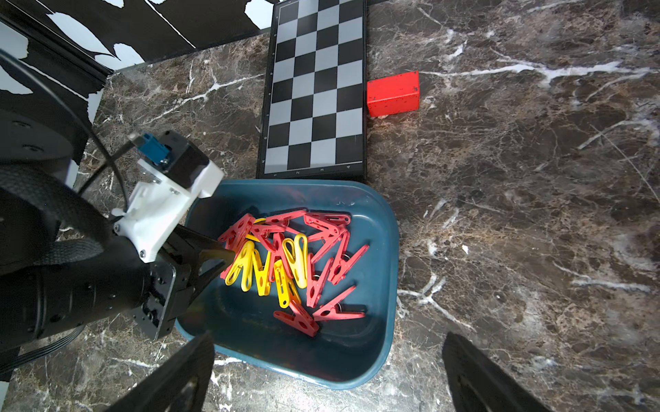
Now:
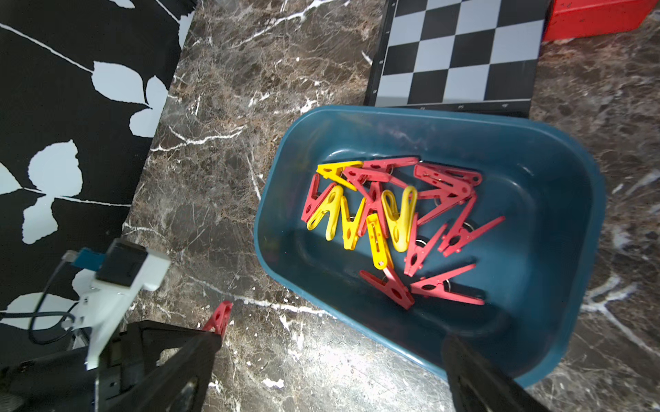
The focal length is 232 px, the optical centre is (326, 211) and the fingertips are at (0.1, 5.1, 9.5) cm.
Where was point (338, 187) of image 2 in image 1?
[249, 243]
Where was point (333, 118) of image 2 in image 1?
[236, 189]
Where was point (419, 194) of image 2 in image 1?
[308, 239]
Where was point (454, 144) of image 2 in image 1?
[325, 197]
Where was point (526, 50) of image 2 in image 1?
[355, 128]
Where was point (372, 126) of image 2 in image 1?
[264, 191]
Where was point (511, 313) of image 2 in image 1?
[382, 317]
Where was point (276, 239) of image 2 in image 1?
[200, 301]
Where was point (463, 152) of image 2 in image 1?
[334, 202]
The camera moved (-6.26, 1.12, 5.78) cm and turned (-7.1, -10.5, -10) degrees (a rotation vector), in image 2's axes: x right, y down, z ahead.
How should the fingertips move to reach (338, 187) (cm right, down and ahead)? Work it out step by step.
In image 1: (249, 243)
Lens distortion: small
Corrected for the turn = (249, 243) rotated by (7.1, 10.5, 10) degrees = (292, 204)
Shift in x = 292 − 338 = -46 px
Pixels from centre = 292 − 326 = -34 px
Depth = (focal length × move right − pixels from centre × move ahead) / shift = (232 × (-6.26) − (-34) × 5.78) / (-46) = (-1452.32 − (-196.52)) / (-46) = -1255.8 / (-46) = 27.3 cm
Right of the camera ≈ 1.4 cm
Down from the camera ≈ -2.6 cm
Offset = (right, down, depth) − fingertips = (1.4, -2.6, 27.3) − (0.1, 5.1, 9.5) = (1.3, -7.7, 17.8) cm
Between the fingers? no
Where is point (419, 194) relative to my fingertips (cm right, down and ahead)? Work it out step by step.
In image 1: (308, 239)
Lens distortion: small
Corrected for the turn = (308, 239) rotated by (7.1, 10.5, 10) degrees = (348, 210)
Shift in x = 348 − 419 = -71 px
Pixels from centre = 348 − 326 = 22 px
Depth = (focal length × move right − pixels from centre × move ahead) / shift = (232 × (-6.26) − 22 × 5.78) / (-71) = (-1452.32 − 127.16) / (-71) = -1579.48 / (-71) = 22.2 cm
Right of the camera = (x − centre x) × depth / focal length = (419 − 326) × 22.2 / 232 = 8.9 cm
Down from the camera = (y − centre y) × depth / focal length = (194 − 211) × 22.2 / 232 = -1.6 cm
Offset = (right, down, depth) − fingertips = (8.9, -1.6, 22.2) − (0.1, 5.1, 9.5) = (8.8, -6.7, 12.7) cm
Between the fingers? no
